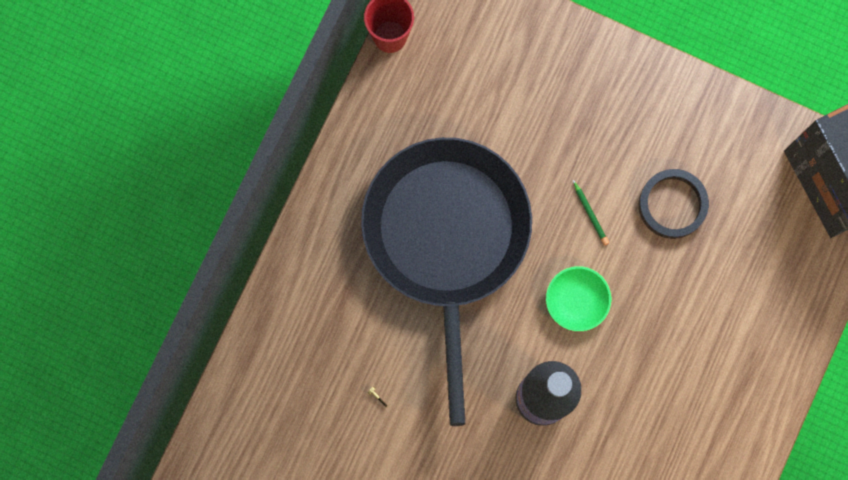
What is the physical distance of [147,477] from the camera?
268.5 cm

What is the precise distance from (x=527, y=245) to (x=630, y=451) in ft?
1.058

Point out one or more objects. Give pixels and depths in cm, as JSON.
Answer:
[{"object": "bowl", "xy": [578, 298], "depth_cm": 253.5}, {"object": "bottle", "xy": [548, 393], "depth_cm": 225.6}]

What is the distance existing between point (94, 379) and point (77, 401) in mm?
50

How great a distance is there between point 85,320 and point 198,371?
0.675 metres

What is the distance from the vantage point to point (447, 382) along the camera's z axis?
2.466 meters

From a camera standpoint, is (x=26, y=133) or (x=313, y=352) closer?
(x=313, y=352)

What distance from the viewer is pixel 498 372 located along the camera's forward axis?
2.523 meters

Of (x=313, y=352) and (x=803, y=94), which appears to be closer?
(x=313, y=352)

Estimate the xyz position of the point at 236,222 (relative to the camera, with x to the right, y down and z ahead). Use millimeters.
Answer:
(-256, -24, 2443)

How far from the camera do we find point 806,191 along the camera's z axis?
2557mm

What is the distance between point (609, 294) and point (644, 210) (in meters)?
0.131

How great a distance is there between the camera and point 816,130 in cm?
238.4

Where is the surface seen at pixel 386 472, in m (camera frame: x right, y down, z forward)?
(-0.052, 0.325, 2.501)

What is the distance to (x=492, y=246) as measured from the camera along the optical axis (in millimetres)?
2546

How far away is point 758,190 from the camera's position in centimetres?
256.4

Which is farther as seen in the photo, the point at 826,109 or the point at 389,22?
the point at 826,109

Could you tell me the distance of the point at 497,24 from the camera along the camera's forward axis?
259.8cm
